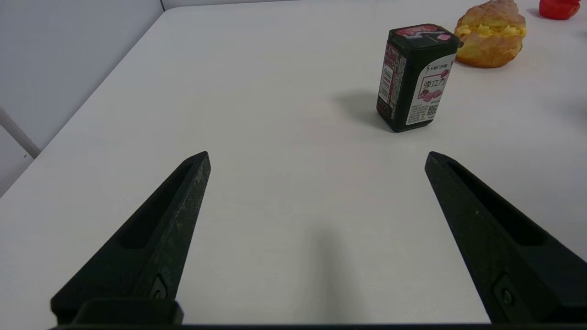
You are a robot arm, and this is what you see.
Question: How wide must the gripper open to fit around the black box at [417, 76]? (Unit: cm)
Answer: The black box at [417, 76] has a width of 5.4cm.

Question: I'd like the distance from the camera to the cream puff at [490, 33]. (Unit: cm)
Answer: The range from the camera to the cream puff at [490, 33] is 32.0cm.

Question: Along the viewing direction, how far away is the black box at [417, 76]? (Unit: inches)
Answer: From the viewpoint of this photo, the black box at [417, 76] is 9.0in away.

